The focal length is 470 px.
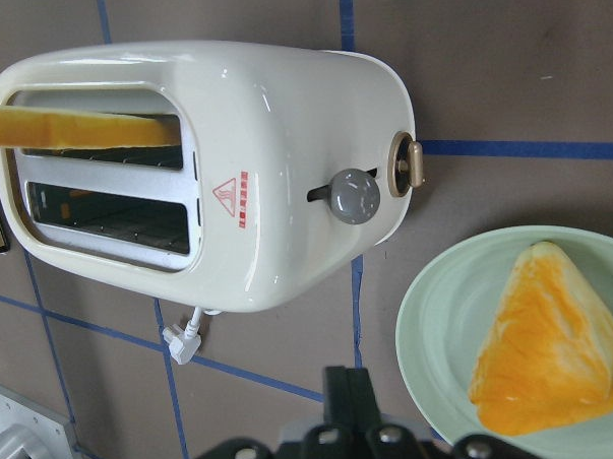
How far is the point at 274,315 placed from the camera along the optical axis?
1.450ft

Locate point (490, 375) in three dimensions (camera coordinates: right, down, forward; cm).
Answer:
(11.9, 9.4, 30.5)

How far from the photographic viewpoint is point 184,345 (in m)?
0.49

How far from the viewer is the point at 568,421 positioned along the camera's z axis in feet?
0.96

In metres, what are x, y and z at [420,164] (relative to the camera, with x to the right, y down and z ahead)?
(0.067, -0.039, 0.279)

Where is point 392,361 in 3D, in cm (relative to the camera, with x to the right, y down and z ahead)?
(7.2, 10.9, 39.2)

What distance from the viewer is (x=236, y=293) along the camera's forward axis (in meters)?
0.22

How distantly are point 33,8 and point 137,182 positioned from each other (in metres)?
0.36

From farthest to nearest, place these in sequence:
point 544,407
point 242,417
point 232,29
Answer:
point 242,417 → point 232,29 → point 544,407

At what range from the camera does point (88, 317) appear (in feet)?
2.00

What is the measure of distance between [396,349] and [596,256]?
0.15 m

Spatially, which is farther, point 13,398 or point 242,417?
point 13,398

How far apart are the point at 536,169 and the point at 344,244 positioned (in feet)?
0.47

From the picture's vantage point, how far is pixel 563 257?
27.9cm

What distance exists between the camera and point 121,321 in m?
0.58

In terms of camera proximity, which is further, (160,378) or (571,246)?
(160,378)

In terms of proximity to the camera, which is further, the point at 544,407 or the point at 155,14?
the point at 155,14

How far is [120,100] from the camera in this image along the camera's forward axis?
0.23m

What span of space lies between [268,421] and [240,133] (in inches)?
15.25

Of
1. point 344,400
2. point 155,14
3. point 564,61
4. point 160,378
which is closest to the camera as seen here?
point 344,400

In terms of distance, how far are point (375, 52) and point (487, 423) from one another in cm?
26.8

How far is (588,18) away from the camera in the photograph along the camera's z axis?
254 millimetres

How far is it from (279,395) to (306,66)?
0.35 meters
